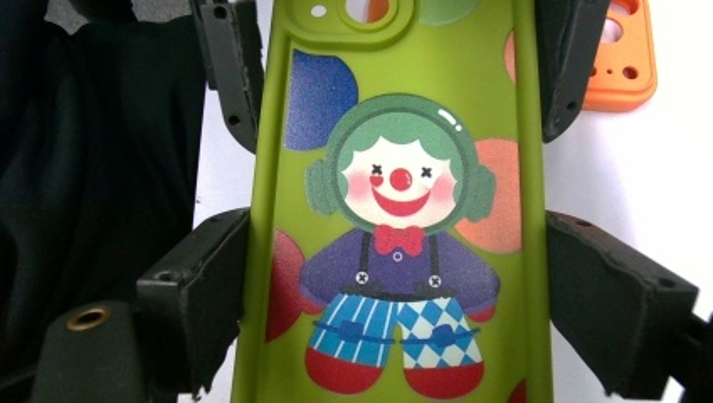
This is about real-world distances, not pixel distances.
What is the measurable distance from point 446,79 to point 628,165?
0.16 m

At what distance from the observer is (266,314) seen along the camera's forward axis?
0.08 m

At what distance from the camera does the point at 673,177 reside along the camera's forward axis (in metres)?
0.19

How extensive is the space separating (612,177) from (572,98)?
118 mm

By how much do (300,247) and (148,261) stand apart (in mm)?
235

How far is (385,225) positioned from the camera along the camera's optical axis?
82mm

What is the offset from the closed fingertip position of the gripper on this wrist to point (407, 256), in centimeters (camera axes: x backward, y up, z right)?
(3.2, -0.5, 0.2)

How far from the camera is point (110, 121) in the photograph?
27.6cm

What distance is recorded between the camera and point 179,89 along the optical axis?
290mm

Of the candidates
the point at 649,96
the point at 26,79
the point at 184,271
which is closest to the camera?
the point at 184,271

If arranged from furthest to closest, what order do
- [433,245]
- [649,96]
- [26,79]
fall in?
1. [26,79]
2. [649,96]
3. [433,245]

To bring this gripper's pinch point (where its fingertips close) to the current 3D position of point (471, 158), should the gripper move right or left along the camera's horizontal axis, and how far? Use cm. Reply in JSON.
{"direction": "right", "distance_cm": 1.8}

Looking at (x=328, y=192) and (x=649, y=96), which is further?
(x=649, y=96)

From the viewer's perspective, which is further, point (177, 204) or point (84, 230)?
point (177, 204)

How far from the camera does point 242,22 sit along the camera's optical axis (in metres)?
0.10

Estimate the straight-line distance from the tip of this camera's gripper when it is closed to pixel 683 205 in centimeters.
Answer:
17.6

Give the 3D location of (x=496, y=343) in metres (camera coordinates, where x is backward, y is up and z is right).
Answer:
(-0.076, -0.030, 0.029)

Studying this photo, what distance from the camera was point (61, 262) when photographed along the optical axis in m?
0.22

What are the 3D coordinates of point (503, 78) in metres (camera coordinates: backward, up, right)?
(-0.088, 0.030, 0.036)

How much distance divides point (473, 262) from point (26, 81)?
0.29 metres

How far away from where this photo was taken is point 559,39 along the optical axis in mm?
95

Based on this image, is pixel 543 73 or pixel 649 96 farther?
pixel 649 96

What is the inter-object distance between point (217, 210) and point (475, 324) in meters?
0.15

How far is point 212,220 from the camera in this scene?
0.08 metres

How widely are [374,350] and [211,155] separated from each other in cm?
15.8

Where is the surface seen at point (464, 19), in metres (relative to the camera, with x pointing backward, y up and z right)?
(-0.092, 0.046, 0.027)

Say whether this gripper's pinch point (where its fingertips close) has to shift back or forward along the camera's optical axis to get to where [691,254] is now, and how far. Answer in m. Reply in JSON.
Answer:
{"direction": "forward", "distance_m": 0.068}
